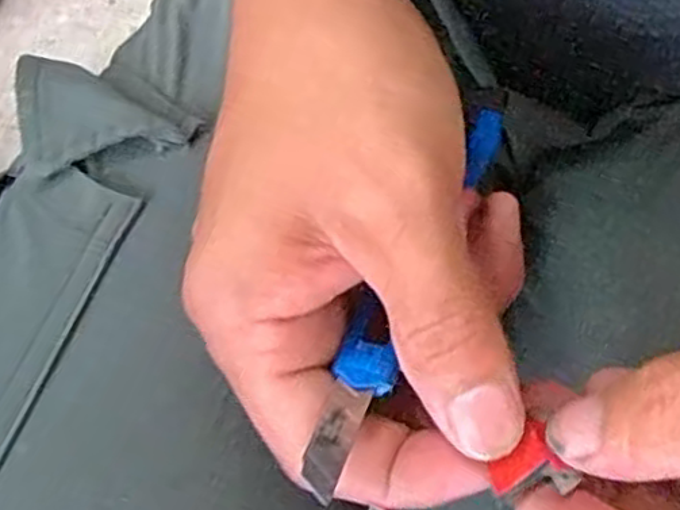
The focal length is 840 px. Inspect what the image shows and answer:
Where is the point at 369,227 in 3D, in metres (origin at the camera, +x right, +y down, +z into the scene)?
(0.006, -0.006, 0.175)

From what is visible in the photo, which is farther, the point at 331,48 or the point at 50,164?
the point at 50,164

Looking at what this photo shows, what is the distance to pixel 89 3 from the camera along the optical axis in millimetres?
785

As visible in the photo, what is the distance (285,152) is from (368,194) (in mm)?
21

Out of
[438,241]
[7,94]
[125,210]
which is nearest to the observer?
[438,241]

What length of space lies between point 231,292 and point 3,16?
27.82 inches

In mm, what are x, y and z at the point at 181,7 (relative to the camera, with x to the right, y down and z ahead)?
(-54, -84, 286)

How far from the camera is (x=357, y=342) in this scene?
200mm

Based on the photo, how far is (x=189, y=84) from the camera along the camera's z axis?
0.26 meters

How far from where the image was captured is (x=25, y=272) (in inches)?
9.23

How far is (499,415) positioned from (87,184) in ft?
0.43

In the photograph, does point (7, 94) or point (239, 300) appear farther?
point (7, 94)

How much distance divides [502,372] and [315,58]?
0.08 meters

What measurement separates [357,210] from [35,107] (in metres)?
0.13

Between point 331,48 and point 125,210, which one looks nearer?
point 331,48

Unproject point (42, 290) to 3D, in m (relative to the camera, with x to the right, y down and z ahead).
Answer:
(-0.077, 0.009, 0.230)

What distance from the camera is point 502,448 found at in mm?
181

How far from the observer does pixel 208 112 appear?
0.816 ft

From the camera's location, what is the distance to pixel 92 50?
770 millimetres

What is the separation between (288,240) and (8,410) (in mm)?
85

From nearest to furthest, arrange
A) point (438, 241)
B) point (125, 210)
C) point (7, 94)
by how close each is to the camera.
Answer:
point (438, 241)
point (125, 210)
point (7, 94)

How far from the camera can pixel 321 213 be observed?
179mm

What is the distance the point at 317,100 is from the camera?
17.8 cm
